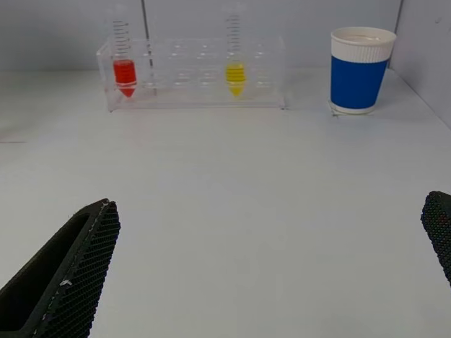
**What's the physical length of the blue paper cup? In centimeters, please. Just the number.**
11.1

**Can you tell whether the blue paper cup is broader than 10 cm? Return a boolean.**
false

